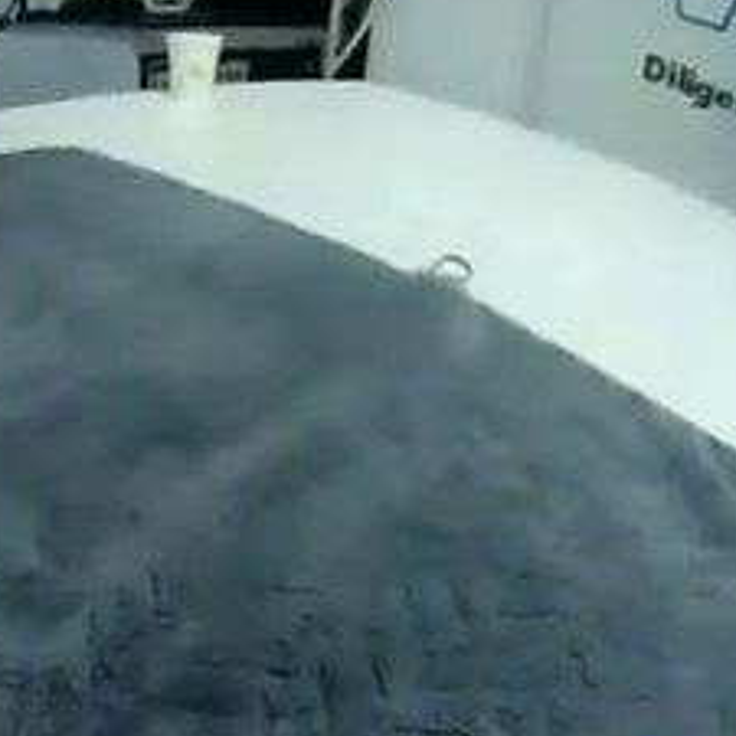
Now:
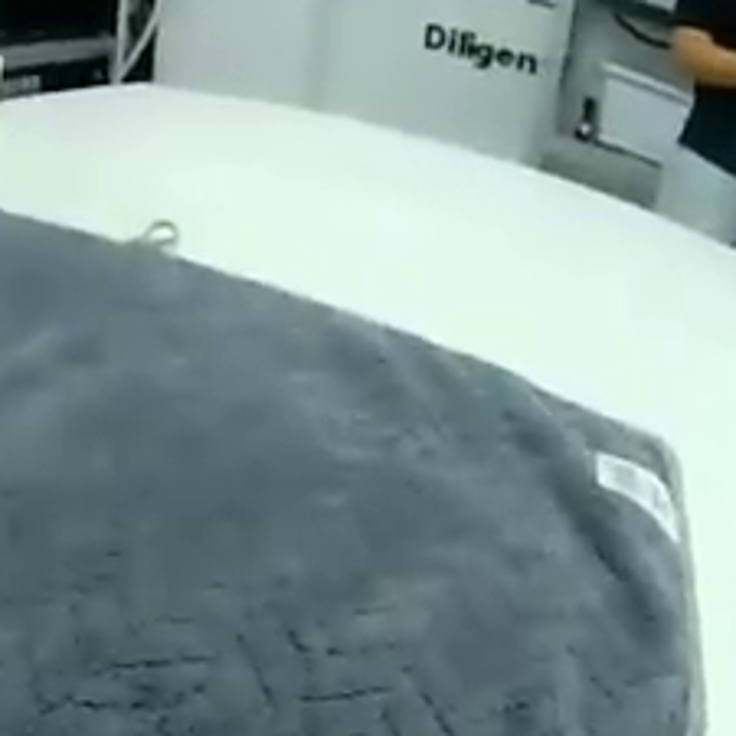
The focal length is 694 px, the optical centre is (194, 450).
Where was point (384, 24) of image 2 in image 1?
[603, 49]
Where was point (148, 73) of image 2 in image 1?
[361, 71]
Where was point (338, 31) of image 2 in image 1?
[557, 50]
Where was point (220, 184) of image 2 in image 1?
[478, 215]
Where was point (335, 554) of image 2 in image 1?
out of view
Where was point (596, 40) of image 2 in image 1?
out of view
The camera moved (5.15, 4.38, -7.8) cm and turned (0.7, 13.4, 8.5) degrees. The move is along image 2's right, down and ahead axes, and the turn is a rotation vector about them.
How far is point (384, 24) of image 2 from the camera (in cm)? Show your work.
Match in image 1: (603, 49)
Lens distortion: too large to triangulate
Depth by eye ≈ 229.5 cm
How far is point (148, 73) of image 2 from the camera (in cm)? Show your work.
Match in image 1: (361, 71)
Lens distortion: too large to triangulate
Depth by eye ≈ 270.1 cm
